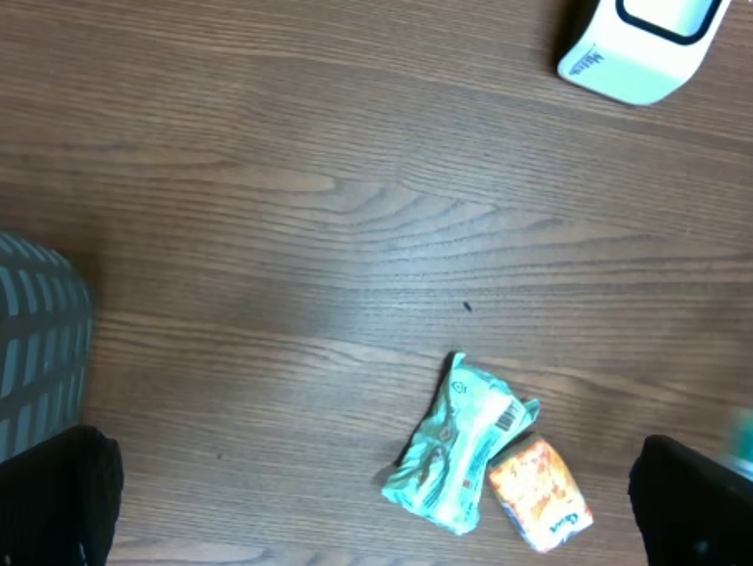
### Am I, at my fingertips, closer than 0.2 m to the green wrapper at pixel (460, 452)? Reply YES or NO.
NO

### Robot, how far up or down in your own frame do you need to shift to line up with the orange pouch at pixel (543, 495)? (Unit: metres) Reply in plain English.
Jog 0.257 m down.

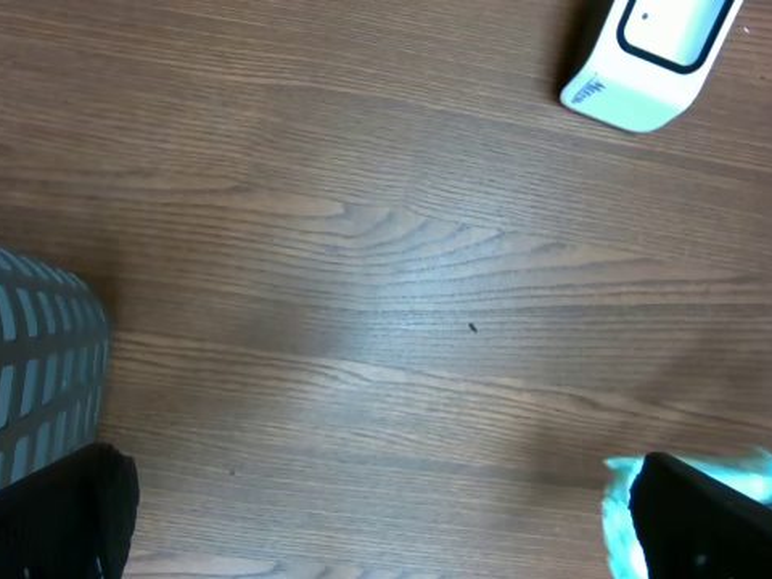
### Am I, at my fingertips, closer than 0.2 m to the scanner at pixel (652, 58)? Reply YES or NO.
NO

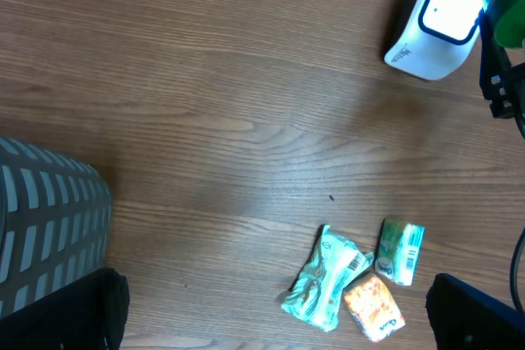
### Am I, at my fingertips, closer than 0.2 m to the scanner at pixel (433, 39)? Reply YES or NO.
NO

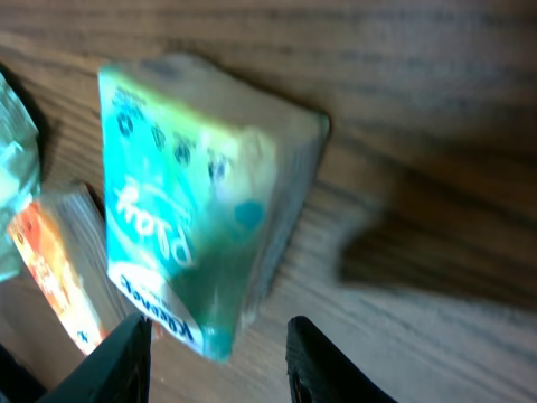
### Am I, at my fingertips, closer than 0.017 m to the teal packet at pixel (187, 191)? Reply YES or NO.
NO

